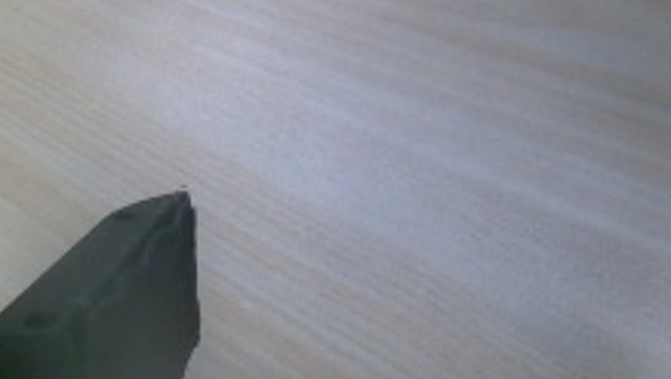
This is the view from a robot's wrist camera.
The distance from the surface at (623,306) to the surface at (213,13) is 13cm.
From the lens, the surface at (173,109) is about 19cm away.
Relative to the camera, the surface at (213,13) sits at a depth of 19cm.
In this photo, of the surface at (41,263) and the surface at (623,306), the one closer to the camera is the surface at (623,306).
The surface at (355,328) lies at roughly 15cm from the camera.
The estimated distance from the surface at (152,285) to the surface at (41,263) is 11cm.
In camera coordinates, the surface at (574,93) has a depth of 16cm.
